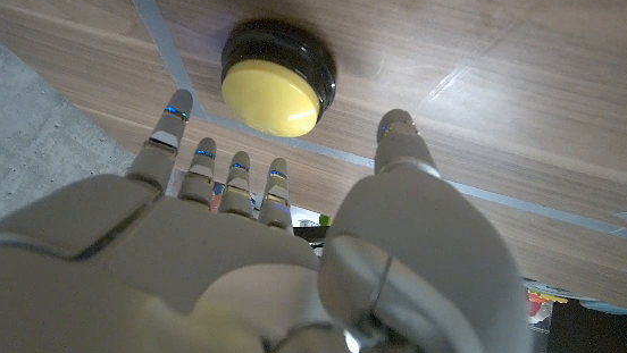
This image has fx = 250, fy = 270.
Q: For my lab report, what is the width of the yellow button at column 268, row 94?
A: About 67 millimetres.
